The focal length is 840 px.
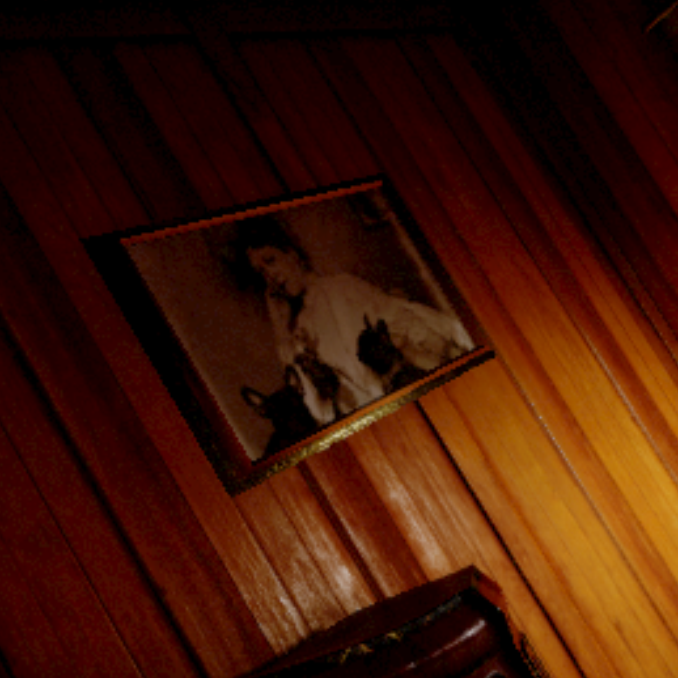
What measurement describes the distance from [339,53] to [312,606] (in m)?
1.79

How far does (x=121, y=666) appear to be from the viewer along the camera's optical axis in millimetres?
1435

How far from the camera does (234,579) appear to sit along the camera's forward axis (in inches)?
64.8

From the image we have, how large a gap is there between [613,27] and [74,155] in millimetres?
2043

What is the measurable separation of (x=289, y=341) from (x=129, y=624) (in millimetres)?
791

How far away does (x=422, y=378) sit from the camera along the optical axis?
7.25ft

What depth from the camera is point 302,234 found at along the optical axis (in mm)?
2235

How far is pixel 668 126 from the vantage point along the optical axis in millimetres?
3033

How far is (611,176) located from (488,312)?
99cm

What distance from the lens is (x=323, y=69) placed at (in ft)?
8.75

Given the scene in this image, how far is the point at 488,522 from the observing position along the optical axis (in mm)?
2143

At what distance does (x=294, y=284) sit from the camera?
2131 millimetres

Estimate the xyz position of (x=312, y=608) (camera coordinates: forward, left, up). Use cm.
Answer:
(172, 6, -57)

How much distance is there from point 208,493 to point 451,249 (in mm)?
1243

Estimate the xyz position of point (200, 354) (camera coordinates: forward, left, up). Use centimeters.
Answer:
(185, 31, -4)

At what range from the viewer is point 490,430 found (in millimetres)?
2321

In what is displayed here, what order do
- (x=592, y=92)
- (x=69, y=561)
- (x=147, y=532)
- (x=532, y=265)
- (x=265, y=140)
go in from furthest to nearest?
(x=592, y=92) > (x=532, y=265) > (x=265, y=140) > (x=147, y=532) > (x=69, y=561)

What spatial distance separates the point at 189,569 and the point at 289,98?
1.46 meters

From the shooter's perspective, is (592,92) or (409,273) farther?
(592,92)

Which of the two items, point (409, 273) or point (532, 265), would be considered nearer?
point (409, 273)

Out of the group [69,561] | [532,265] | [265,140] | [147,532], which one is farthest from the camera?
[532,265]

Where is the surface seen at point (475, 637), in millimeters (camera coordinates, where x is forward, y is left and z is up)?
(1235, -205, -458)
